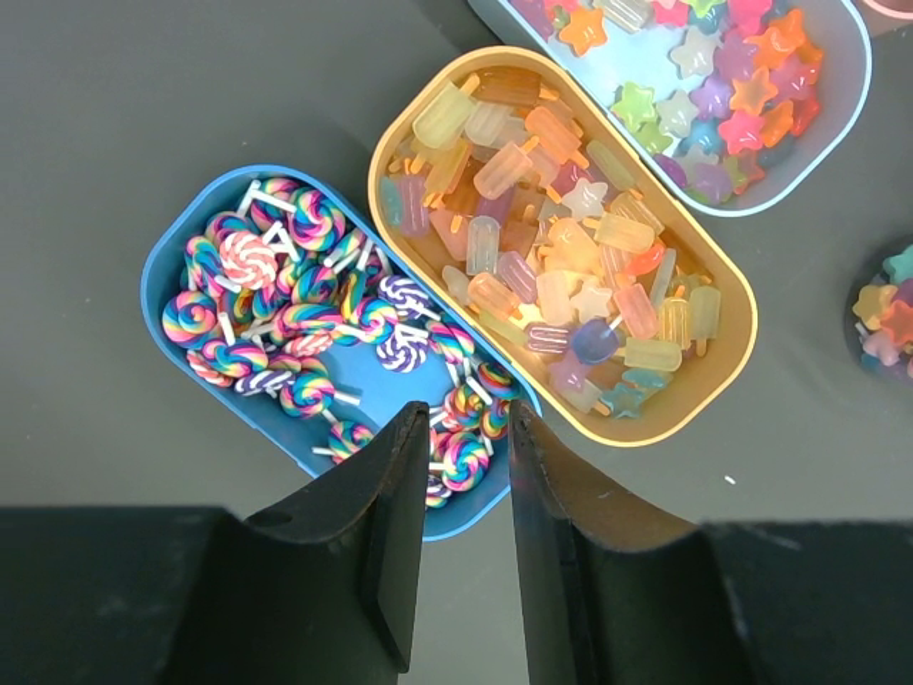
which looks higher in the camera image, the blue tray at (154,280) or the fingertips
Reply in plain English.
In the camera image, the blue tray at (154,280) appears higher than the fingertips.
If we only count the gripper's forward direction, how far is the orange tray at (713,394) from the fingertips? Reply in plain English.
Still 69 millimetres.
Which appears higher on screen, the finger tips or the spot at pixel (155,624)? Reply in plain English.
In the 2D image, the finger tips appear higher than the spot at pixel (155,624).
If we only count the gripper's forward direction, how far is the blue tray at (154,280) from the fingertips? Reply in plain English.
Still 91 millimetres.
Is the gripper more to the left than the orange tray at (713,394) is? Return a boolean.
True
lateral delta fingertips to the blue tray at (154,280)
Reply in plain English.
From here, 135 millimetres left.
